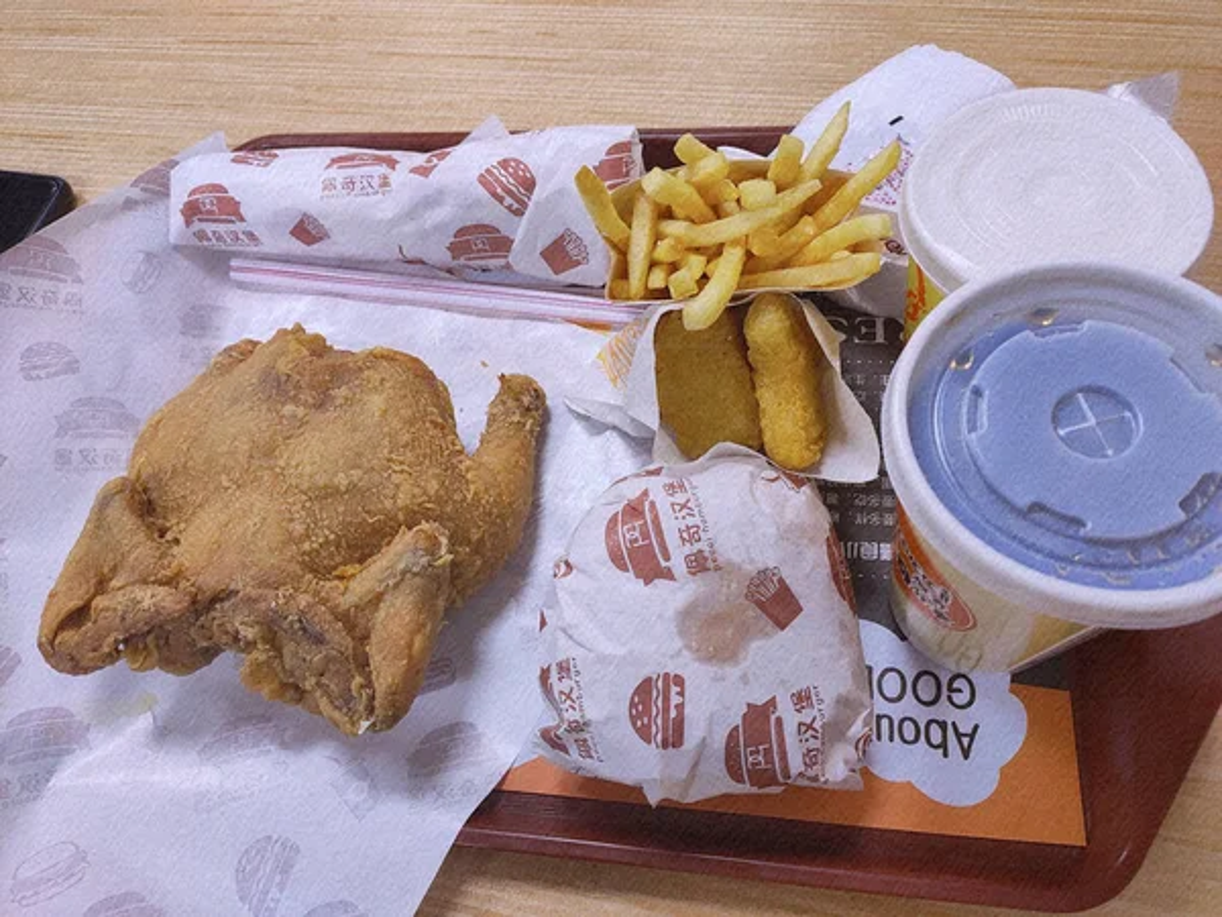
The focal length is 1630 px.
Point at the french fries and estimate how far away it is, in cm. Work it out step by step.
Pixel: (742, 223)
Edges: (607, 243), (889, 219)
Apparent size = √((889 − 607)² + (243 − 219)²) = 283 px
Actual size ≈ 9.0 cm
Depth = focal length × actual size ÷ apparent size = 1630 × 9.0 ÷ 283 = 51.8 cm
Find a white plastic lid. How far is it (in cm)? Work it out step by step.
Pixel: (1051, 188)
Edges: (905, 192), (1206, 184)
Apparent size = √((1206 − 905)² + (192 − 184)²) = 301 px
Actual size ≈ 9.2 cm
Depth = focal length × actual size ÷ apparent size = 1630 × 9.2 ÷ 301 = 49.8 cm
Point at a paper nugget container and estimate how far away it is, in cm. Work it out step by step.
Pixel: (646, 414)
Edges: (593, 373), (874, 430)
Apparent size = √((874 − 593)² + (430 − 373)²) = 287 px
Actual size ≈ 9.4 cm
Depth = focal length × actual size ÷ apparent size = 1630 × 9.4 ÷ 287 = 53.4 cm
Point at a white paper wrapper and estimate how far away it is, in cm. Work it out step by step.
Pixel: (414, 202)
Edges: (170, 206), (638, 174)
Apparent size = √((638 − 170)² + (206 − 174)²) = 469 px
Actual size ≈ 17.1 cm
Depth = focal length × actual size ÷ apparent size = 1630 × 17.1 ÷ 469 = 59.4 cm
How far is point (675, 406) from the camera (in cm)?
53.9
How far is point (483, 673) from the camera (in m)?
0.530
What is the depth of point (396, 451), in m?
0.521
